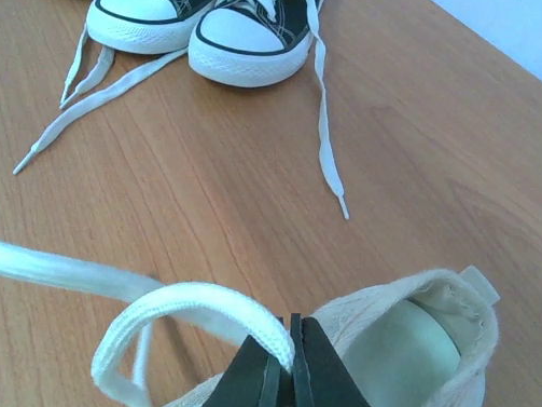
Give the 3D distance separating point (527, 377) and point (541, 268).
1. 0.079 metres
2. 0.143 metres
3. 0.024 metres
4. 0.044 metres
1.
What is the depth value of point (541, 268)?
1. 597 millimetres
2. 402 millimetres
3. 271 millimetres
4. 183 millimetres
3.
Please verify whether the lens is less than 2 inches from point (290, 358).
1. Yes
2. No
2.
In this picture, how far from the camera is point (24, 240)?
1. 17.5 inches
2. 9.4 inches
2.
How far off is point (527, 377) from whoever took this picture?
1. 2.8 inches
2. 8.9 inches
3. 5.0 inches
2.
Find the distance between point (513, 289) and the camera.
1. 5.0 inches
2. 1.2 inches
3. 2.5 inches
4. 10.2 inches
4.
